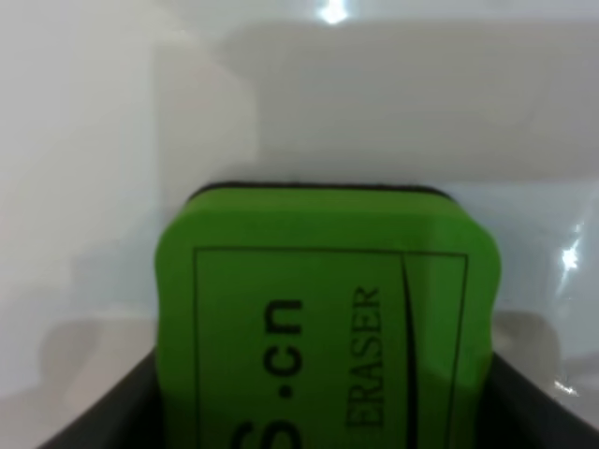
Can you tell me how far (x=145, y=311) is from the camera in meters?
0.119

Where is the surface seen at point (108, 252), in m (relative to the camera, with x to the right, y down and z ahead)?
(-0.038, 0.005, 0.113)

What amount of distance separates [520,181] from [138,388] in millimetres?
77

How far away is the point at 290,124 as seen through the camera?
4.02 inches

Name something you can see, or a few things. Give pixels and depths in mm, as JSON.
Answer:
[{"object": "eraser", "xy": [328, 319], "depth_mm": 92}, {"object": "glossy board", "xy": [374, 111], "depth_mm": 101}]

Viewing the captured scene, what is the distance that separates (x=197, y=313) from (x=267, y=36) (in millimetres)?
48

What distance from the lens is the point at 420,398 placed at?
9.6 centimetres

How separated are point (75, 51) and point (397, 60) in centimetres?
5.5

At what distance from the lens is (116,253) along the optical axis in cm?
11.3

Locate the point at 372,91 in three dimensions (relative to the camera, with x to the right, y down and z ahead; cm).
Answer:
(1.2, -2.3, 10.0)

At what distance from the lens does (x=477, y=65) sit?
3.89 inches

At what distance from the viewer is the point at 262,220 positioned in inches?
3.48

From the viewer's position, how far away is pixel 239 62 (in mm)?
98

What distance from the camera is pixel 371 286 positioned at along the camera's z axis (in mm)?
91

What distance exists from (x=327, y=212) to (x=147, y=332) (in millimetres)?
55
